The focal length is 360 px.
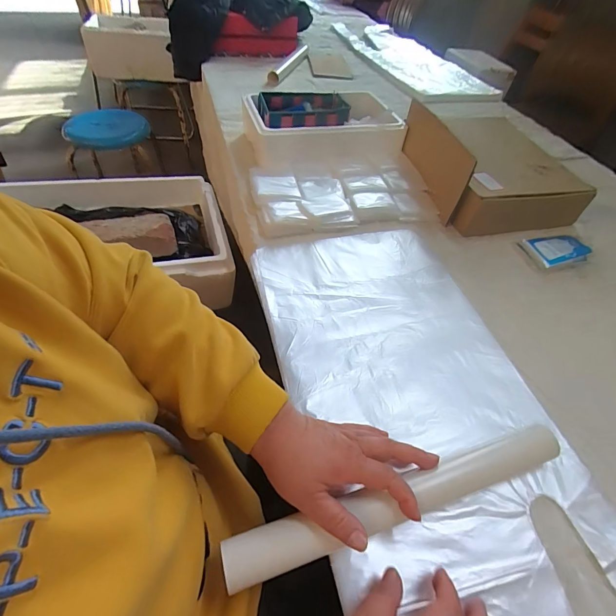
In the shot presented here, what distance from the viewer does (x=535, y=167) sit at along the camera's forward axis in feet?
2.20

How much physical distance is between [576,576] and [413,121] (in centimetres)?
73.9

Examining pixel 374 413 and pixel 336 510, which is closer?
pixel 336 510

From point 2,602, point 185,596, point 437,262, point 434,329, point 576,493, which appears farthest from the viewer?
point 437,262

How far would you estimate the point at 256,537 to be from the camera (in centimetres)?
30.5

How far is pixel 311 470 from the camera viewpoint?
30.9 cm

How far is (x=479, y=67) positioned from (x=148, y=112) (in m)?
1.54

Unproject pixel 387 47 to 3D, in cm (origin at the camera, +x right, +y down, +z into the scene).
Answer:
(30.7, -101.1, 138.4)

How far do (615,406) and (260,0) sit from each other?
4.596 feet

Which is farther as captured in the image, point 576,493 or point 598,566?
point 576,493

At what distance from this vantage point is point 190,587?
0.28 meters

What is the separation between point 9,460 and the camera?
17.6cm

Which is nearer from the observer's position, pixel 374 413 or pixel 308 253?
pixel 374 413

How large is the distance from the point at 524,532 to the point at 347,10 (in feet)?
6.89

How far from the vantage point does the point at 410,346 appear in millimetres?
487

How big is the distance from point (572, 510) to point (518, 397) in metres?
0.13

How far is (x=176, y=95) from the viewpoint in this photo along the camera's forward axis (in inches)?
62.44

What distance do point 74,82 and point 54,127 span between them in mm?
429

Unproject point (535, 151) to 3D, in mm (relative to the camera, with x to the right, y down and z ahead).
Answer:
(453, -312, 711)

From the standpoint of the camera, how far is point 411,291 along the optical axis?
555 mm

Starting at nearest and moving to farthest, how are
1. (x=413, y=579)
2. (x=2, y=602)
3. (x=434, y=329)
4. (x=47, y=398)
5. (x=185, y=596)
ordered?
1. (x=2, y=602)
2. (x=47, y=398)
3. (x=185, y=596)
4. (x=413, y=579)
5. (x=434, y=329)

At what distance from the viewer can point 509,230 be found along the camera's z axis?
65.5cm

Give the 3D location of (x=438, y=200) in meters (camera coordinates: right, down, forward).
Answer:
(0.249, -0.205, 0.681)
